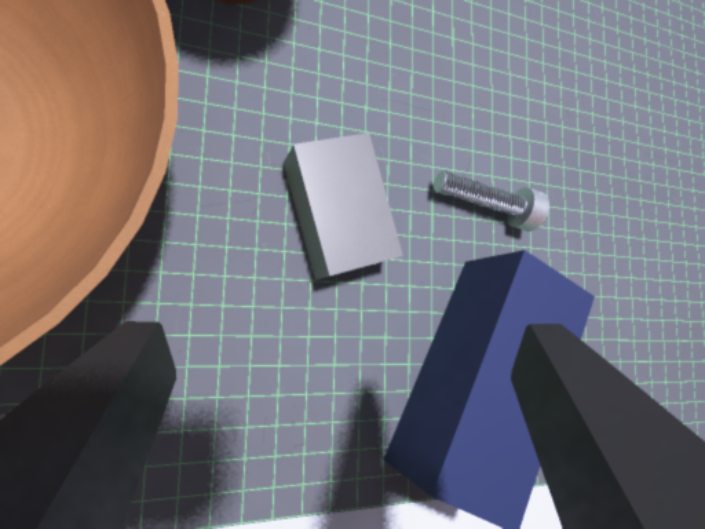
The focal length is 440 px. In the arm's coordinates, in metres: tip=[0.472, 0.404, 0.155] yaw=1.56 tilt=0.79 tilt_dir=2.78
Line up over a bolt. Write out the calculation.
Bolt: at (517, 205)
Going straight down, the gripper lands at: (280, 334)
Gap right in the picture ≈ 0.104 m
Gap up in the picture ≈ 0.057 m
Picture right, in the arm's axes = (cos(yaw), sin(yaw)) = (cos(1.56), sin(1.56)) = (0.011, 1.000)
Picture up, in the arm's axes = (-sin(yaw), cos(yaw)) = (-1.000, 0.011)
Move = gap right × picture right + gap up × picture up = 0.104 × (0.011, 1.000) + 0.057 × (-1.000, 0.011) = (-0.056, 0.105) m
New position = tip + move = (0.472, 0.404) + (-0.056, 0.105) = (0.416, 0.509) m
Length of the move = √((-0.056)² + 0.105²) = 0.119 m
Lined up before the move (within 0.02 m)? 0.119 ≥ 0.02, so no
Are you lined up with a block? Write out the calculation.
Block: at (342, 204)
Going straight down, the gripper lands at: (280, 334)
Gap right in the picture ≈ 0.018 m
Gap up in the picture ≈ 0.048 m
Picture right, in the arm's axes = (cos(yaw), sin(yaw)) = (cos(1.56), sin(1.56)) = (0.011, 1.000)
Picture up, in the arm's axes = (-sin(yaw), cos(yaw)) = (-1.000, 0.011)
Move = gap right × picture right + gap up × picture up = 0.018 × (0.011, 1.000) + 0.048 × (-1.000, 0.011) = (-0.048, 0.019) m
New position = tip + move = (0.472, 0.404) + (-0.048, 0.019) = (0.424, 0.423) m
Length of the move = √((-0.048)² + 0.019²) = 0.052 m
Lined up (within 0.02 m)? 0.052 ≥ 0.02, so no
